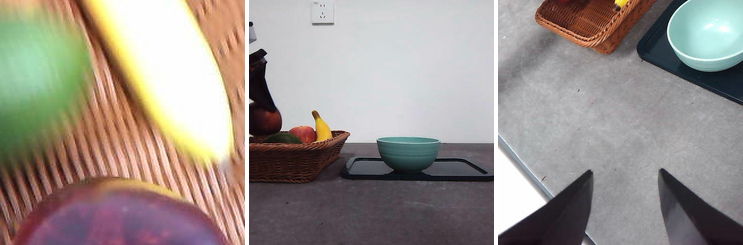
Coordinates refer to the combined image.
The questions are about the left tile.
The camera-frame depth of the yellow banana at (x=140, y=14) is 229 mm.
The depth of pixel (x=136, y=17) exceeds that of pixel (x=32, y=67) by 33 mm.
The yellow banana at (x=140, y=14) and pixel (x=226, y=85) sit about 54 mm from each other.
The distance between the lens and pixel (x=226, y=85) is 246 mm.
